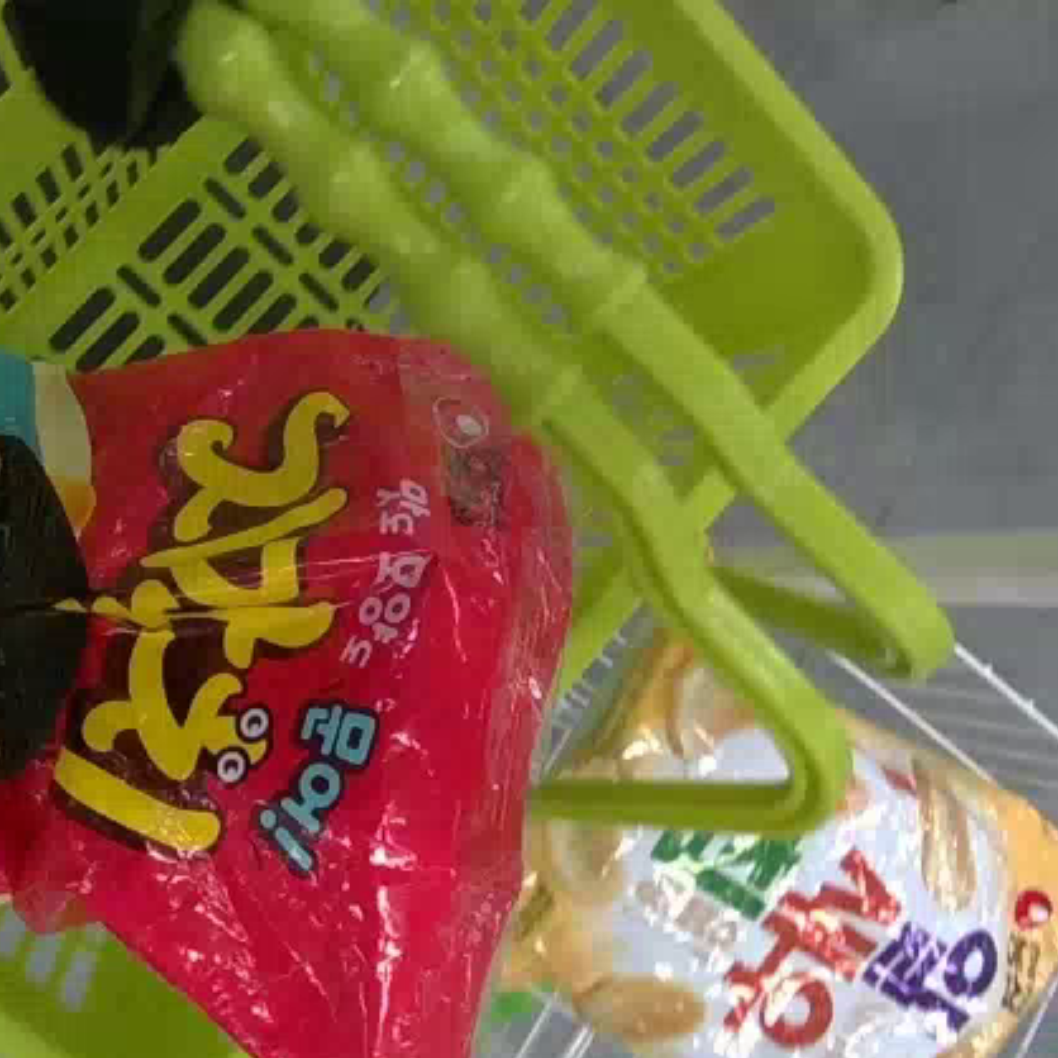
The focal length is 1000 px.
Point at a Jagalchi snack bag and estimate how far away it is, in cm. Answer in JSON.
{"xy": [337, 583], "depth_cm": 18.0}
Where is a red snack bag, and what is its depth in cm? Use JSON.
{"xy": [436, 547], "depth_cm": 17.9}
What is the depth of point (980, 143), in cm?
115.5
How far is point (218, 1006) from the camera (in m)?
0.171
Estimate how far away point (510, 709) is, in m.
0.184
